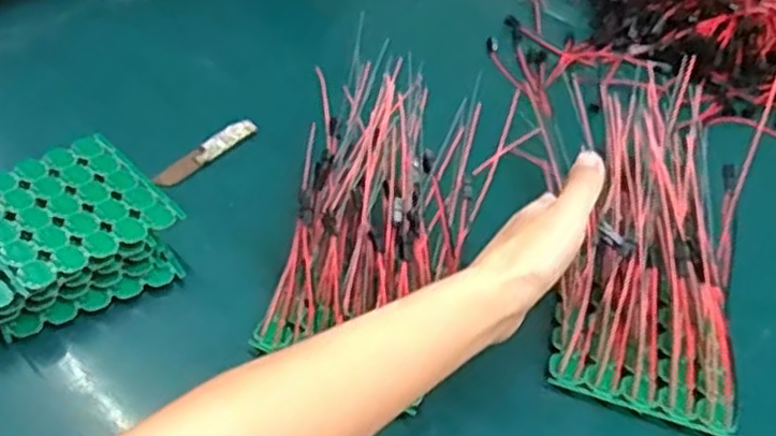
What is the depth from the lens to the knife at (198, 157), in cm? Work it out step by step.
Edge pixels: (156, 185), (252, 122)
True size parallel to the image plane ≈ 9.1 cm
Size in pixels = √((252 - 156)² + (185 - 122)²) = 115 px
Focal length ≈ 810 px
Depth = focal length · true size / size in pixels = 810 · 9.1 / 115 = 64.1 cm
